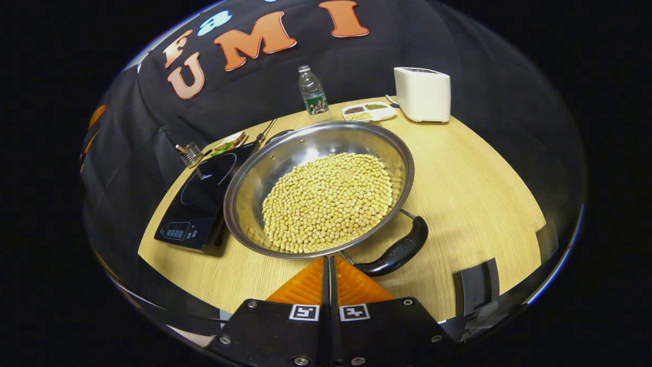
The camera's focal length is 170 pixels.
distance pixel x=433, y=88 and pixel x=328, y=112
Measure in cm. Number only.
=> 29.2
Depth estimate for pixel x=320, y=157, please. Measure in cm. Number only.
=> 32.7
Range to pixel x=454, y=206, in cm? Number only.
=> 18.3
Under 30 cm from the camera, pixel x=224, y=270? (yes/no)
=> yes
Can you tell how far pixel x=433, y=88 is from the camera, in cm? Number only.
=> 27.7
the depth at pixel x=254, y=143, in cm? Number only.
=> 40.8
